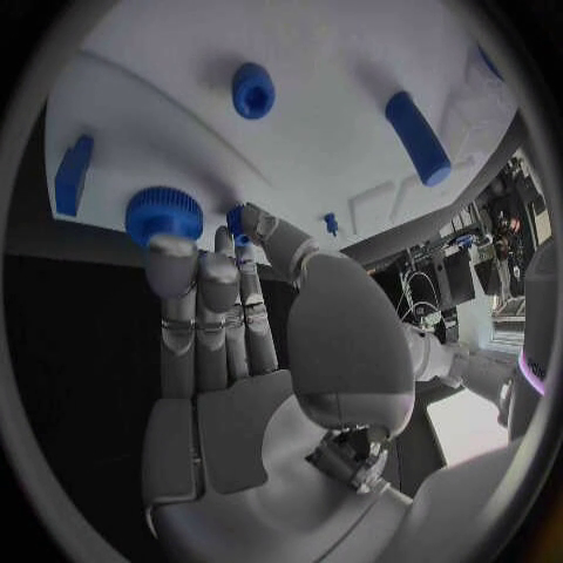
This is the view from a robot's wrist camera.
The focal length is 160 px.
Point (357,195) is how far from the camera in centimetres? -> 14
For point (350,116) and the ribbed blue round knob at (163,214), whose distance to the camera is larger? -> ribbed blue round knob at (163,214)
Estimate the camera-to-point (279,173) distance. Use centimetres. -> 10
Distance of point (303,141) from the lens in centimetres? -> 8
